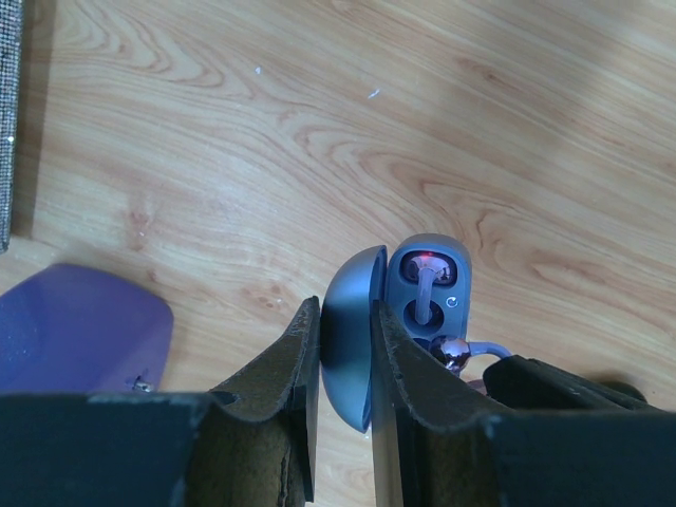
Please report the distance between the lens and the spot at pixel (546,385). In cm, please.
The spot at pixel (546,385) sits about 11.6cm away.
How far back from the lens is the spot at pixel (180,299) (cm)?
29.1cm, roughly.
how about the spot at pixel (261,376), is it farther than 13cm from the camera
No.
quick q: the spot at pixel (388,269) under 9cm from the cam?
No.
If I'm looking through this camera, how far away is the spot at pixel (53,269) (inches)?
Roughly 11.0in.
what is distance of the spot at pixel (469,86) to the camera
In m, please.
0.247m or so.
